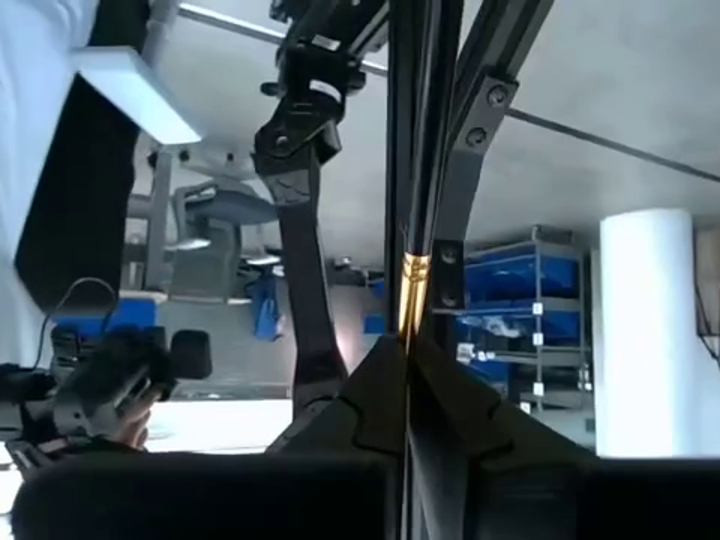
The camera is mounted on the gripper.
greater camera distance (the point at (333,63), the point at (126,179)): the point at (126,179)
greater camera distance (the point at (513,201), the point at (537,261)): the point at (537,261)
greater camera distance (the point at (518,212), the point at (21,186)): the point at (518,212)
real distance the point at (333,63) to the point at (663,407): 3.8 meters
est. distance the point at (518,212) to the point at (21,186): 3.6 meters
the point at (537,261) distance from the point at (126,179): 4.1 meters
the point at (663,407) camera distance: 3.4 meters
